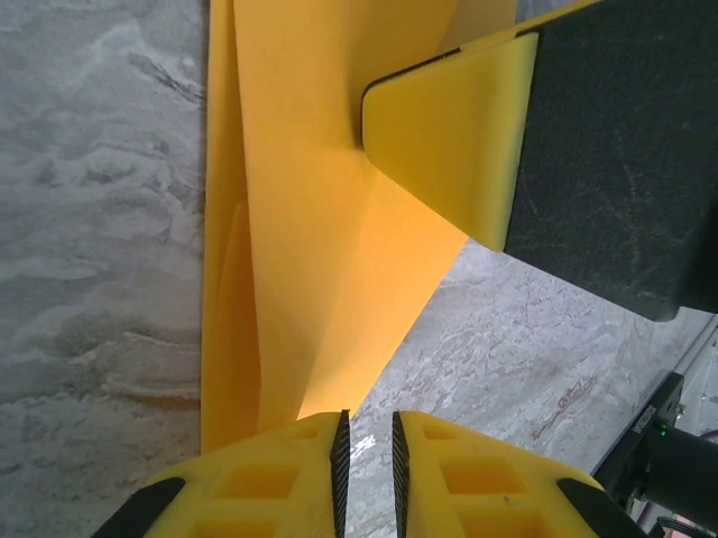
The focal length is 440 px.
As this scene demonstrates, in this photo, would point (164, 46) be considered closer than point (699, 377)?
Yes

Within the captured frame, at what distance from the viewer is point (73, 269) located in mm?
68

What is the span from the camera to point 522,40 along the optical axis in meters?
0.063

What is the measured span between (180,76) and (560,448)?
25.5cm

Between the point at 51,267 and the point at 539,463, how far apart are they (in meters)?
0.080

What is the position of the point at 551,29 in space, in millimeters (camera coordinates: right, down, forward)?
(26, -34, 62)

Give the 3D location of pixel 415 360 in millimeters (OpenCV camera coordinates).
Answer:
(15, 27, 133)

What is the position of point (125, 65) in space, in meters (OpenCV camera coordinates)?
(-0.037, -0.031, 0.067)

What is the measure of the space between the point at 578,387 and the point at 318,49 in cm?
22.6

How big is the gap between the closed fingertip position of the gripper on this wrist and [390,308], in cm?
3.6

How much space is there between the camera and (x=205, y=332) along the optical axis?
0.278 ft

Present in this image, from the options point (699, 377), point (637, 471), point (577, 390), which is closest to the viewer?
point (577, 390)

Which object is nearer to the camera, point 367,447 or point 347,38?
point 347,38

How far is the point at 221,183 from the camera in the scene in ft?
0.264

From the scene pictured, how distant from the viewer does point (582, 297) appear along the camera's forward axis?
0.709 ft

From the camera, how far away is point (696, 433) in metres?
0.562

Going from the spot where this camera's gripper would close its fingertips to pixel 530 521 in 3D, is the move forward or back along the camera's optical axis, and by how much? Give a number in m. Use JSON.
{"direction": "back", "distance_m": 0.036}

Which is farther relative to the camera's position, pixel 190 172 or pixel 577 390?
pixel 577 390

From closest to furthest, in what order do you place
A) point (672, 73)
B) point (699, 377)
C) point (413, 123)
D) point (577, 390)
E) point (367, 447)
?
point (672, 73) → point (413, 123) → point (367, 447) → point (577, 390) → point (699, 377)

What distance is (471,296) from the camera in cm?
14.7

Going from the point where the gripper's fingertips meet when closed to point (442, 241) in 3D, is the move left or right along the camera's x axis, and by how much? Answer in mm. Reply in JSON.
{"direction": "right", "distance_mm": 21}

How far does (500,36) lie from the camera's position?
0.242 feet

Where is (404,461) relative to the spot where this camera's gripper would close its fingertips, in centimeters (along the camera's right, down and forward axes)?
(0.5, -0.4, -2.2)

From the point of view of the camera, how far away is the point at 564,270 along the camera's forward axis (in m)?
0.077

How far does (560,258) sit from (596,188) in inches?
0.51

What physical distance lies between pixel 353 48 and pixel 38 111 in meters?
0.059

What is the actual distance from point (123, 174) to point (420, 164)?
51mm
